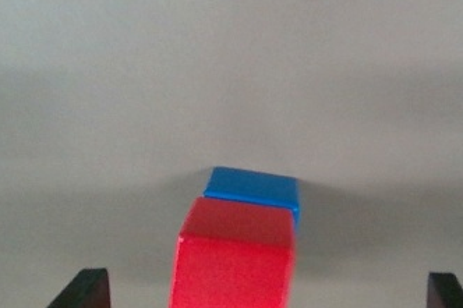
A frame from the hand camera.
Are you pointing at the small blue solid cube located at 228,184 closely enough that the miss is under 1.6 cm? nope
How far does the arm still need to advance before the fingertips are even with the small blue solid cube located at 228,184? 0.131 m
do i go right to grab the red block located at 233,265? nope
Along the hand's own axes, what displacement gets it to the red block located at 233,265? left by 0.022 m, down by 0.026 m and forward by 0.071 m
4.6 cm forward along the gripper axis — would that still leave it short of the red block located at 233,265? yep
